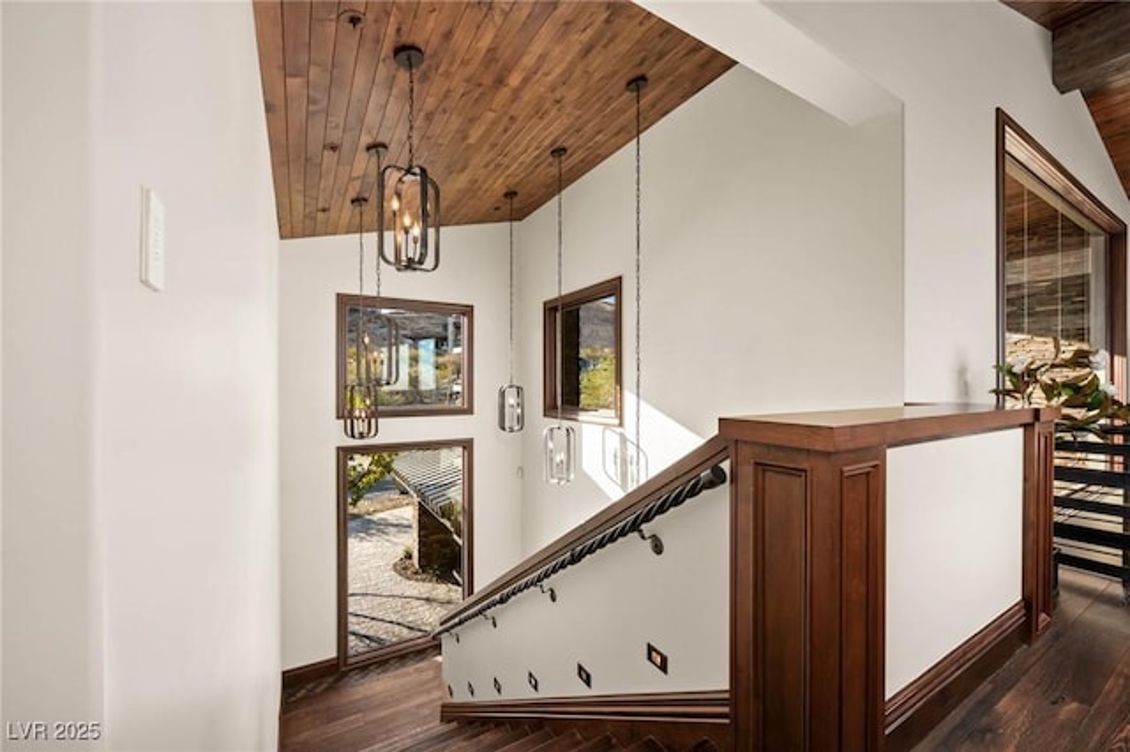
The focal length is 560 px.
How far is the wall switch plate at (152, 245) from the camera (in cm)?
75.4
